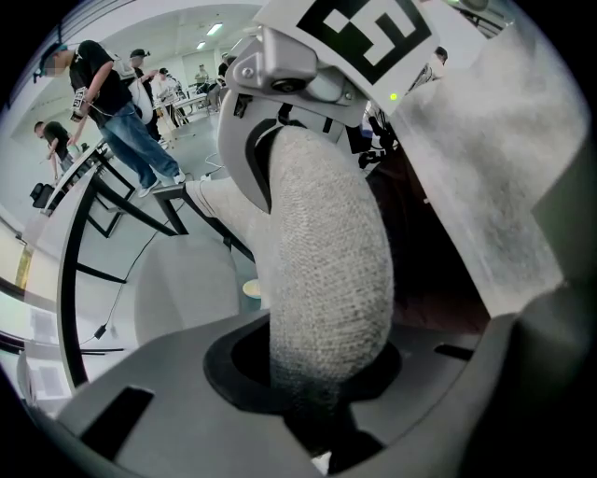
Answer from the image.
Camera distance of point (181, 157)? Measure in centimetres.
Approx. 136.4 centimetres.
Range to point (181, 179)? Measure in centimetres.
Approx. 114.6 centimetres.
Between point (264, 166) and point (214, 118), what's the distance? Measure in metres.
Approx. 3.531 metres.
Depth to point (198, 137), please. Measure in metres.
Approx. 1.634 metres.
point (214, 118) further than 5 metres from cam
No.
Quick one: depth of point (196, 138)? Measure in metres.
Approx. 1.615 metres.
